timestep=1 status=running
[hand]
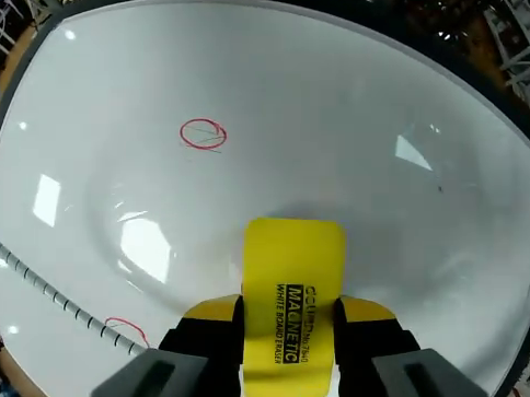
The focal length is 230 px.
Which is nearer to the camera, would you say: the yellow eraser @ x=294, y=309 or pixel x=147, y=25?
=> yellow eraser @ x=294, y=309
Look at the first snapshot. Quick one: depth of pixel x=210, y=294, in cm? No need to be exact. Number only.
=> 14
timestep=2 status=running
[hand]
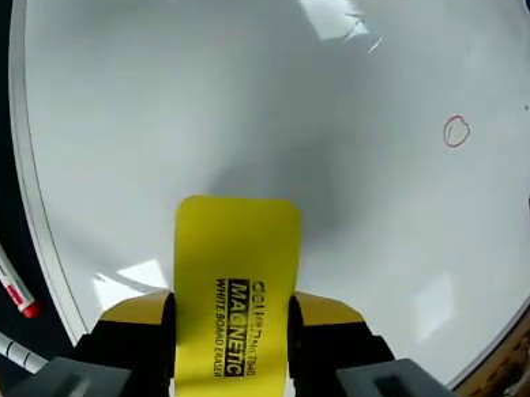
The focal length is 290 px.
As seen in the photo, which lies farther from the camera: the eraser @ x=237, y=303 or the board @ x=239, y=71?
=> board
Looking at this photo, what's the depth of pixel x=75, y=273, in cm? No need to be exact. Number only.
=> 16
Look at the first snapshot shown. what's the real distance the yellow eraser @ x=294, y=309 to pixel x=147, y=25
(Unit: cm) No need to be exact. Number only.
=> 27
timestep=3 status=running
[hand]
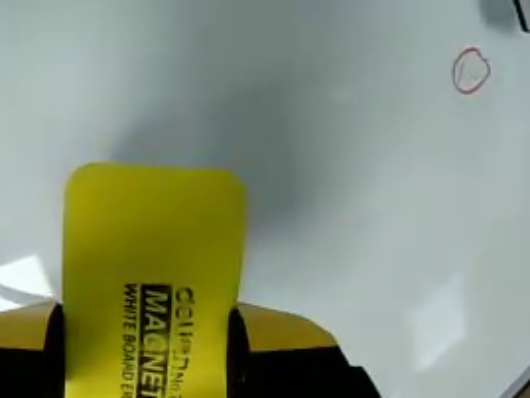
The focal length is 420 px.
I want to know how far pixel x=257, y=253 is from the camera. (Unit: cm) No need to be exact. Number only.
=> 19
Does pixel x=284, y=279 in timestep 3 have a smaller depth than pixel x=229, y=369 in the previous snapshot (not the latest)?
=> No
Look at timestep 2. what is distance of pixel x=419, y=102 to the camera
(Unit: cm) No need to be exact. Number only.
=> 21
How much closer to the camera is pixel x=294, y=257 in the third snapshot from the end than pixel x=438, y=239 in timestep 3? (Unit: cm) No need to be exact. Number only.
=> 13
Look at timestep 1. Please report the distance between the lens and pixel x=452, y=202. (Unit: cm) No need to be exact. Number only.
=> 15
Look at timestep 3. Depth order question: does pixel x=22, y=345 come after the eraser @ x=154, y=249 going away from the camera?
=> No
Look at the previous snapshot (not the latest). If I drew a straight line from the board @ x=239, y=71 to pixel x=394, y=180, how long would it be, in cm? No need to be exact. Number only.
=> 14
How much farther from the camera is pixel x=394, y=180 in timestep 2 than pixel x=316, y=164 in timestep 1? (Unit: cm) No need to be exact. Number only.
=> 5
